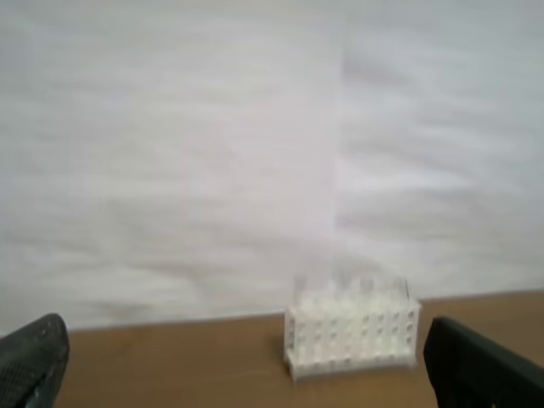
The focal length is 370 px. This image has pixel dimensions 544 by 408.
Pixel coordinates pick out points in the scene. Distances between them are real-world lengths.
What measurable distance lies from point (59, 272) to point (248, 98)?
0.413m

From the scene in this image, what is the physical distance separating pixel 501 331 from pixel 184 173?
58.7cm

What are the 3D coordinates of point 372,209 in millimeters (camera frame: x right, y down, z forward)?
(180, 9, 682)

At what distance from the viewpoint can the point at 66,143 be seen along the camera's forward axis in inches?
20.84

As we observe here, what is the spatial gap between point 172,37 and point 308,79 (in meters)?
0.221

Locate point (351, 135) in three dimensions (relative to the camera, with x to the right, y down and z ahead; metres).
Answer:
(0.135, -0.117, 0.641)

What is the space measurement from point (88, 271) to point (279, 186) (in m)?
0.344

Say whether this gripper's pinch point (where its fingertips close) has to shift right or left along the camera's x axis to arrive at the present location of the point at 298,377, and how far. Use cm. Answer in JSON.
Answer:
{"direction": "right", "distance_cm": 4.2}

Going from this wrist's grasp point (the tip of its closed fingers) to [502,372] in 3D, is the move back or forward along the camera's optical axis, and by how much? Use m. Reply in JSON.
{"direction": "back", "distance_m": 0.024}

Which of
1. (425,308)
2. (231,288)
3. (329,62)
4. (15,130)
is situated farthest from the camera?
(425,308)

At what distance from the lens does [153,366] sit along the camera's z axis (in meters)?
0.510

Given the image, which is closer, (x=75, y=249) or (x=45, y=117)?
(x=45, y=117)

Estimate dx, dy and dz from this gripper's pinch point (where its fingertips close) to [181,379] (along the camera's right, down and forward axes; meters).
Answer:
(-0.114, 0.200, 0.388)

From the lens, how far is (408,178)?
2.253ft

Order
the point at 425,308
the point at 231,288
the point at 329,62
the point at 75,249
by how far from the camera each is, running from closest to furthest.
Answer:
1. the point at 75,249
2. the point at 329,62
3. the point at 231,288
4. the point at 425,308

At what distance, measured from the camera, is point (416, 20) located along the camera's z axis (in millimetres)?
624

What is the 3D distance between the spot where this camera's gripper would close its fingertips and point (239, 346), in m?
0.508

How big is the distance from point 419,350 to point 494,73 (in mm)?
498

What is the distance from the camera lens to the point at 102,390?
0.455 metres

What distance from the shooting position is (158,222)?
58.7 centimetres

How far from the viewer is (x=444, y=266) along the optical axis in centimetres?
74.3

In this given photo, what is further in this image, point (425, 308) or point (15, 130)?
point (425, 308)

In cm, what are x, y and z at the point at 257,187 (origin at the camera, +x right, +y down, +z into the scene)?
(-2.5, -2.8, 61.8)

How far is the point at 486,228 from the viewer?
749 millimetres

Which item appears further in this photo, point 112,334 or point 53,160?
point 112,334

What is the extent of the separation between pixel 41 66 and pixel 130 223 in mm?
264

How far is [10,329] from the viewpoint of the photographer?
0.563 metres
